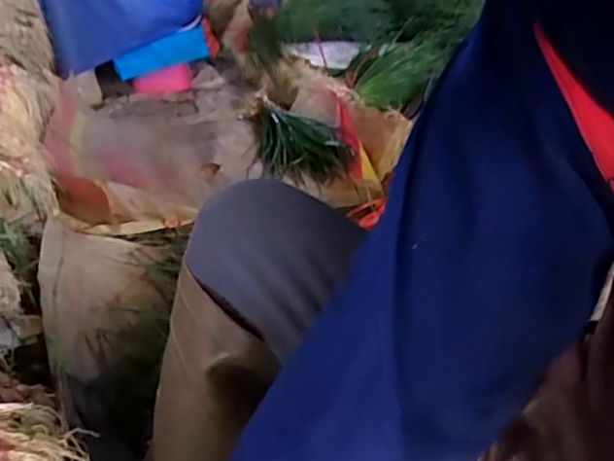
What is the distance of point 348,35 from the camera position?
2560 mm

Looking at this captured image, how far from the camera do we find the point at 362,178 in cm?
160.9

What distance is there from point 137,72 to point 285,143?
76.6 cm

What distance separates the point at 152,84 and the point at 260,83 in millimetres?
391

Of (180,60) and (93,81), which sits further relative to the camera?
(180,60)

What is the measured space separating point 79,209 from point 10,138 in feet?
0.869

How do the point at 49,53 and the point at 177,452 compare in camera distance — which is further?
the point at 49,53

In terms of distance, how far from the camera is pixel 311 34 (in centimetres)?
241.0

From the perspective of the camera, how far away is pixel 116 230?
1.235 m

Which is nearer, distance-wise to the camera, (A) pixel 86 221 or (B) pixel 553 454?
(B) pixel 553 454

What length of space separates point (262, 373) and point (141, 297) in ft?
2.156

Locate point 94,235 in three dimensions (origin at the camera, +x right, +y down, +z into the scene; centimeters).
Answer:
(-41.2, 1.0, 117.2)

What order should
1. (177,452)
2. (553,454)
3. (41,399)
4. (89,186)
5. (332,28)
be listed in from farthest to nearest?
(332,28) → (89,186) → (41,399) → (177,452) → (553,454)

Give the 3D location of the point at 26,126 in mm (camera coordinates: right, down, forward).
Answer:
(-462, -171, 996)

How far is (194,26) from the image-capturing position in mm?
2261

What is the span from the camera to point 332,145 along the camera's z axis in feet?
5.727

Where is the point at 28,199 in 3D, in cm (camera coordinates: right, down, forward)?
(-46.4, -5.1, 100.5)

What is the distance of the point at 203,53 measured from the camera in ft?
7.832

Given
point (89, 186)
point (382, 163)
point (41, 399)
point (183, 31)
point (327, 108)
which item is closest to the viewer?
point (41, 399)

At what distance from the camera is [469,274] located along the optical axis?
0.262 metres

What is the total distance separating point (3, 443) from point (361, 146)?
4.454 feet

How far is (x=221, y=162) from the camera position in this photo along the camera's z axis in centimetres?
161.0

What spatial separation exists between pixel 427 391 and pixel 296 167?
1422 millimetres
